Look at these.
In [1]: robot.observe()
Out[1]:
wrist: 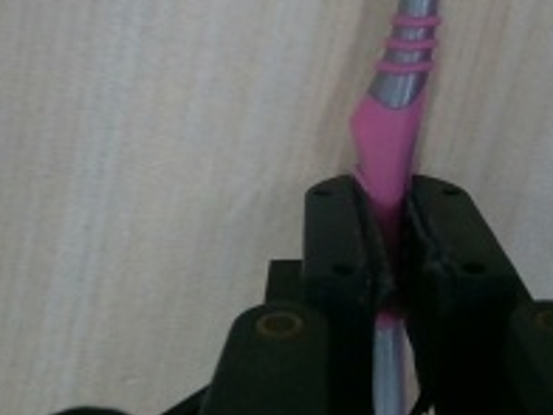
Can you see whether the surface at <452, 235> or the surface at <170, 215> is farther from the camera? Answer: surface at <170, 215>
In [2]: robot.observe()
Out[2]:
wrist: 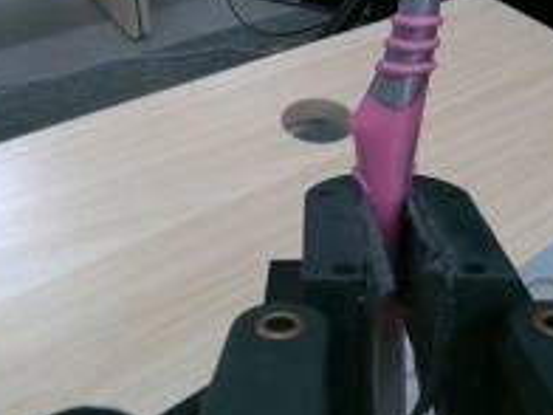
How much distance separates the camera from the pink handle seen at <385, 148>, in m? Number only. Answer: 0.090
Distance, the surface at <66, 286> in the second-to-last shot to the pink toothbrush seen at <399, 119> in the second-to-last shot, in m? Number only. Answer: 0.072
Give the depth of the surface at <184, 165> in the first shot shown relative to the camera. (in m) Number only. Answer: 0.111
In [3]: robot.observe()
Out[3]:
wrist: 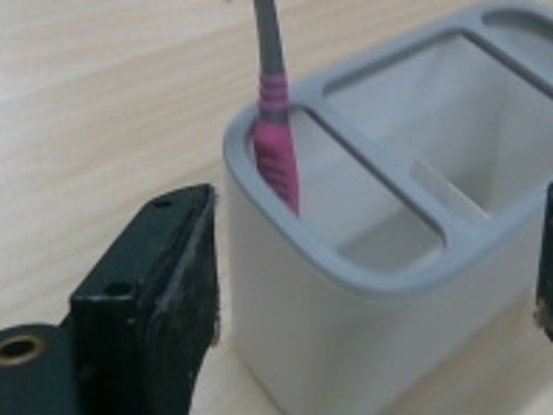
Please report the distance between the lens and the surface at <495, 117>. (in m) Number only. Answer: 0.246
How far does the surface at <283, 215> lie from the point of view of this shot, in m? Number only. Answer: 0.156
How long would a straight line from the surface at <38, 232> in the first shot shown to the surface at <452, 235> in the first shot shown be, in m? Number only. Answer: 0.077
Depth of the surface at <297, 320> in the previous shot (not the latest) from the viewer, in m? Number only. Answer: 0.072
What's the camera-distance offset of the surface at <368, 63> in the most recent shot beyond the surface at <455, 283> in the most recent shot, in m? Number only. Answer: 0.045
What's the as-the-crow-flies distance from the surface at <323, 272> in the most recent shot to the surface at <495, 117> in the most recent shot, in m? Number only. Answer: 0.137
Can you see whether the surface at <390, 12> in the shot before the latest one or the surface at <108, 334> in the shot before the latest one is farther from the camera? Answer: surface at <390, 12> in the shot before the latest one
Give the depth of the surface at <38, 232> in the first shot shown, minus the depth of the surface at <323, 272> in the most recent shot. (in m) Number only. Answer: -0.030
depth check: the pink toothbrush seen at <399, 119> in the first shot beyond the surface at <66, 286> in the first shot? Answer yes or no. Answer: No
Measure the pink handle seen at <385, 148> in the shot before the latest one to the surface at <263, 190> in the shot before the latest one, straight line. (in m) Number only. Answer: 0.273
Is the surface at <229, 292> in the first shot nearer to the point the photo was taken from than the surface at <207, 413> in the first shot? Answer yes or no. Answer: No
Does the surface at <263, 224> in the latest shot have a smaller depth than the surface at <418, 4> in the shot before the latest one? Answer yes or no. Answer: No
